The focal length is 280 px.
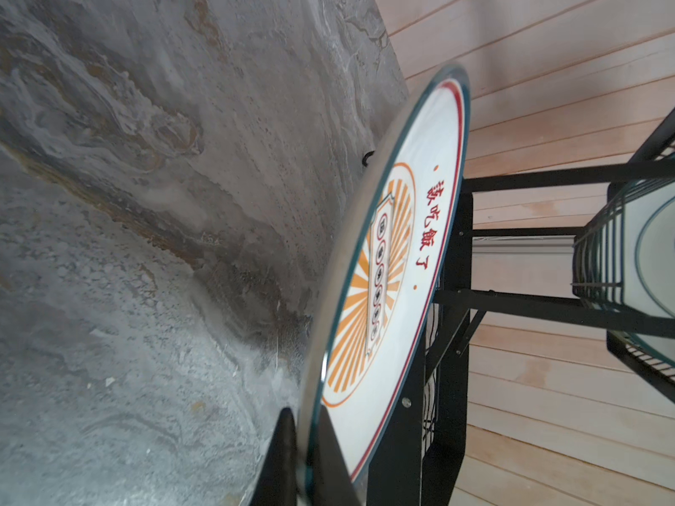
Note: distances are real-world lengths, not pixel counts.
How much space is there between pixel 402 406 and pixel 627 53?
1.610 ft

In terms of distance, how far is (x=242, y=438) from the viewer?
0.180 m

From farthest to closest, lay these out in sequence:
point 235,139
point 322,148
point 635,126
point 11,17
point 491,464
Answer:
1. point 491,464
2. point 635,126
3. point 322,148
4. point 235,139
5. point 11,17

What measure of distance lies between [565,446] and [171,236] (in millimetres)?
876

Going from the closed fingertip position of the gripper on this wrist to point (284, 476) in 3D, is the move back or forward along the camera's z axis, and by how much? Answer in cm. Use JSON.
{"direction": "back", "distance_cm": 2.9}

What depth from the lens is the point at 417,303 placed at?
0.217 meters

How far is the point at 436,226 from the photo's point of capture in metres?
0.210

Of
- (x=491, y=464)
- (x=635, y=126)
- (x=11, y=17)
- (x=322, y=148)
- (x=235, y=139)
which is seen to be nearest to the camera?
(x=11, y=17)

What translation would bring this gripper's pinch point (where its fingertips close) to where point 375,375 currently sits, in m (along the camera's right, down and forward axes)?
(0.033, 0.015, 0.079)

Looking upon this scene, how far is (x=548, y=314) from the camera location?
23.4cm

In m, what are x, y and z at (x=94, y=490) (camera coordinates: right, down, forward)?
(-0.107, 0.098, 0.110)

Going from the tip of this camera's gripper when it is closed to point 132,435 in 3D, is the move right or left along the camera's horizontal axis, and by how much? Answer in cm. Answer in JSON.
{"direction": "left", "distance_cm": 8.7}

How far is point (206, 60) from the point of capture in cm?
15.8

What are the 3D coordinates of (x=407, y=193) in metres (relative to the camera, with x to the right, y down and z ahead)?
(0.037, -0.030, 0.160)

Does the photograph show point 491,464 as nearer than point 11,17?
No

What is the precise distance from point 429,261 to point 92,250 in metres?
0.203

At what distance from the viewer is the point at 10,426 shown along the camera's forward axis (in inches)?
3.50

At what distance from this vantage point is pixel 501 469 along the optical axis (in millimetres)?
692

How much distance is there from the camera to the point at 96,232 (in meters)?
0.112

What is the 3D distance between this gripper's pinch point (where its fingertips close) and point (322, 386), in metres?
0.031

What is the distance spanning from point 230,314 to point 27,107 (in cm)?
12.6

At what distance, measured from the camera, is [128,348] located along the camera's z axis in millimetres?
122

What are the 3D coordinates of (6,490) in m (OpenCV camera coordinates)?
(-0.121, 0.081, 0.088)

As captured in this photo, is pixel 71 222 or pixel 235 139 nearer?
pixel 71 222

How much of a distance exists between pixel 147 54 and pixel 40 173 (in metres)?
0.074

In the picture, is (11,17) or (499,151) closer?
(11,17)

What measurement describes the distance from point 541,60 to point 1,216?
22.02 inches
